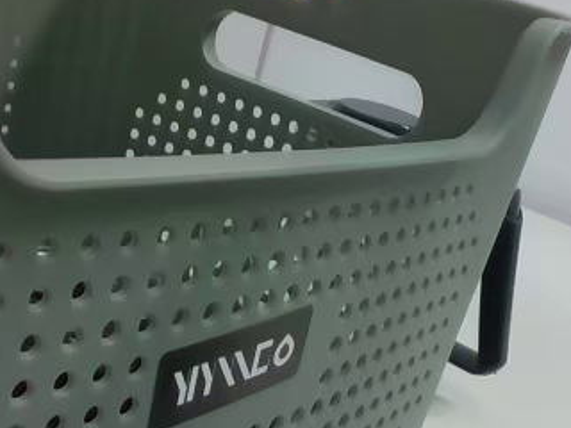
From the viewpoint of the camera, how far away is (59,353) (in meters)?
0.214

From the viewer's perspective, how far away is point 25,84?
498mm

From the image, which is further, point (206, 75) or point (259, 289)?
point (206, 75)

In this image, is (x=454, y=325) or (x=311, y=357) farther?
(x=454, y=325)

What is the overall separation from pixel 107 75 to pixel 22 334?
315mm

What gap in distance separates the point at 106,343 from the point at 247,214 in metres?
0.044

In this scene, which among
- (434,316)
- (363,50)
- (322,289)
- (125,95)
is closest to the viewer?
(322,289)

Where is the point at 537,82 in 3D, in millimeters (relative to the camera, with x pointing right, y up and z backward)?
(76, 39, -336)

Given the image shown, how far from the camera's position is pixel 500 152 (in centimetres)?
34.5

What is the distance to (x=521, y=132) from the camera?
0.351m

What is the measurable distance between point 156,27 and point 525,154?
0.198 metres

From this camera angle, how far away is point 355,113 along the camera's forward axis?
52.4cm

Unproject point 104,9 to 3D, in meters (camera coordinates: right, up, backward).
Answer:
(-0.082, 0.092, -0.499)

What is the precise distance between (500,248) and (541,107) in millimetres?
153

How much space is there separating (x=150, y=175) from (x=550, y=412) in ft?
1.311

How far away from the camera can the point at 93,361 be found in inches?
8.76

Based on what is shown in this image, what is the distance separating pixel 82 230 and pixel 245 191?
0.137 feet

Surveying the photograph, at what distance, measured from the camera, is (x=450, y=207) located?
0.334 metres

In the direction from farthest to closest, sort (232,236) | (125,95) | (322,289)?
(125,95) → (322,289) → (232,236)

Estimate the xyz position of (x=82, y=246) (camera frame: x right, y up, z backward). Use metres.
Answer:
(-0.039, -0.006, -0.208)

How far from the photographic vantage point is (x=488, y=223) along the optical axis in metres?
0.370

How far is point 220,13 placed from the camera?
0.483m

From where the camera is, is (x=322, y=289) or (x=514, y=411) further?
(x=514, y=411)
